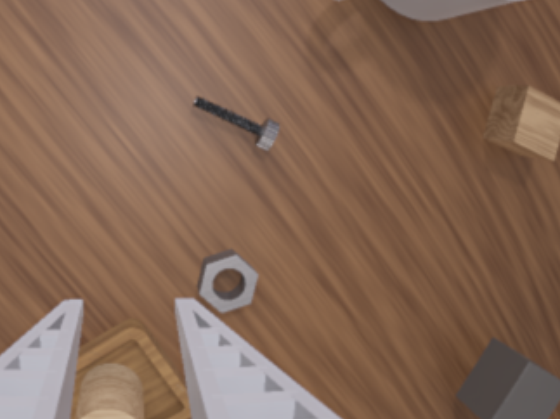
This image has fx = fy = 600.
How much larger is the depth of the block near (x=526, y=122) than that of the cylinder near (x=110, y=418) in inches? Around 2.0 inches
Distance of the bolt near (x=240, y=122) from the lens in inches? Around 11.0 inches
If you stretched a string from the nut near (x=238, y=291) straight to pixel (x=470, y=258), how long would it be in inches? Around 5.3 inches
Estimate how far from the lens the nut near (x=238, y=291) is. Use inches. Around 11.6 inches
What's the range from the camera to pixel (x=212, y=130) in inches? Around 11.3 inches
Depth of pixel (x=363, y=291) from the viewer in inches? Around 12.6 inches
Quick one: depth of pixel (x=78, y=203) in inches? Around 10.9 inches
